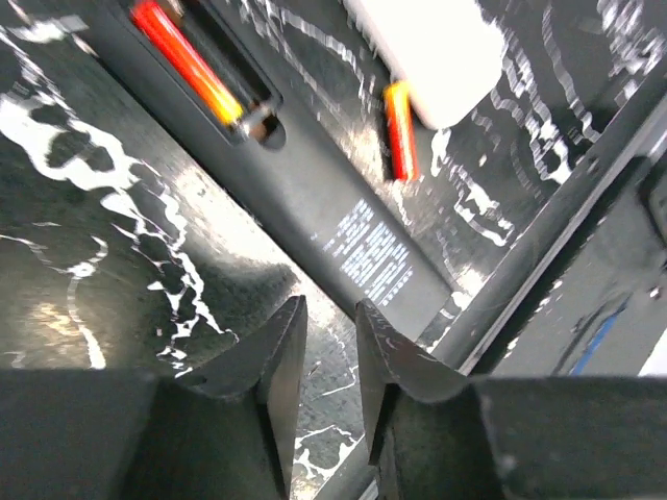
How far left or right of the fingertips is the red-and-yellow battery at (x=399, y=119)? Answer in cm.
Right: 3.1 cm
how far do I still have to push forward to be even with the red-and-yellow battery at (x=399, y=119)
Answer in cm.
8.6 cm
